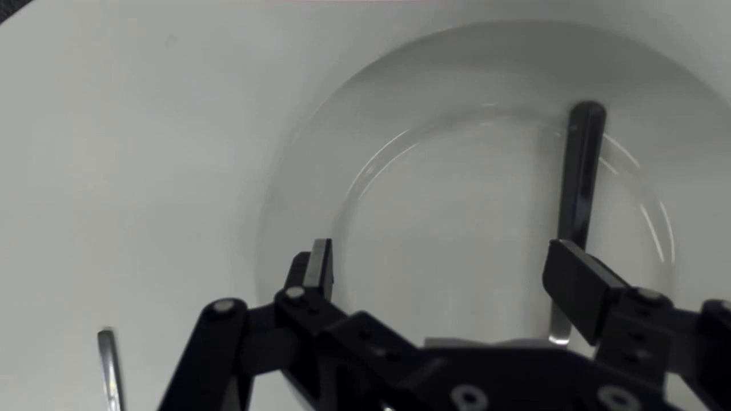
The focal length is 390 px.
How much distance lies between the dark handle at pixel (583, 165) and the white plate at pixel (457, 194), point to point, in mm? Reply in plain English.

A straight line from the dark handle at pixel (583, 165) to the white plate at pixel (457, 194) would be 62 mm long.

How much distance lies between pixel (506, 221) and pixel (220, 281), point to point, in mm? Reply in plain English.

A straight line from pixel (506, 221) to pixel (220, 281) would be 179 mm long.

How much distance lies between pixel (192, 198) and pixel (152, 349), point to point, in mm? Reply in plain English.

A straight line from pixel (192, 198) to pixel (152, 349) would be 110 mm long.

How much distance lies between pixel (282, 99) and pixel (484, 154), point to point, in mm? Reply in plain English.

A straight line from pixel (282, 99) to pixel (484, 154) would be 120 mm long.

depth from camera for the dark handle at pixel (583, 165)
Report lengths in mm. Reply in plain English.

From the viewpoint of this photo, the dark handle at pixel (583, 165) is 189 mm away.

